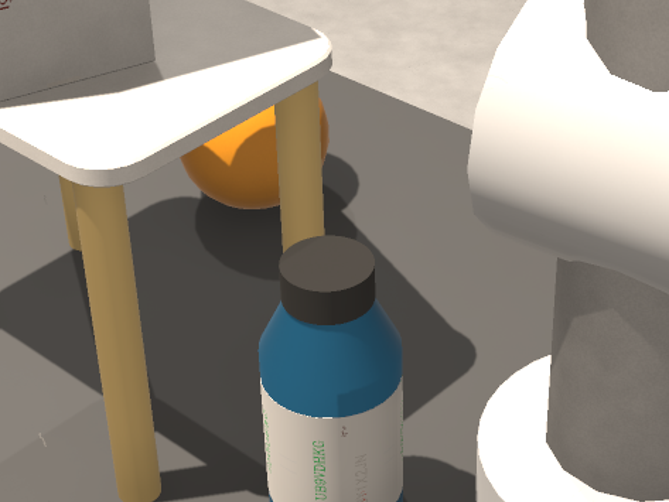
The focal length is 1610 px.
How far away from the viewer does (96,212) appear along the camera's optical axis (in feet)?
1.635

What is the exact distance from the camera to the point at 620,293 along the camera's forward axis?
47.4 cm

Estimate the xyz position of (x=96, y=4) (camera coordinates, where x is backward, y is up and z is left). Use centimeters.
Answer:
(-51.4, 7.8, 7.6)

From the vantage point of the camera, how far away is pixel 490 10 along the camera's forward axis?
2.531 meters

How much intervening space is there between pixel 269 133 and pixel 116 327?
17.9 centimetres

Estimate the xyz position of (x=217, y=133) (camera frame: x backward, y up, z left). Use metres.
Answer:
(-0.508, 0.037, 0.037)

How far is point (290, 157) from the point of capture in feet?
1.850

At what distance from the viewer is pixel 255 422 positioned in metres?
0.606

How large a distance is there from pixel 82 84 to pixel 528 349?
21.5 centimetres

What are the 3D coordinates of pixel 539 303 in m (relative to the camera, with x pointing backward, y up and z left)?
(-0.660, -0.021, -0.084)

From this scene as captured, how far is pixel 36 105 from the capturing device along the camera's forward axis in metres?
0.514

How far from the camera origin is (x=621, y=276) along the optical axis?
470mm

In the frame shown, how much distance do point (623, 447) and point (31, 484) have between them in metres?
0.215

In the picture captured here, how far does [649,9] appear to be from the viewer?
0.432 meters

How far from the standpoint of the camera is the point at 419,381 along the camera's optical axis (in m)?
0.622
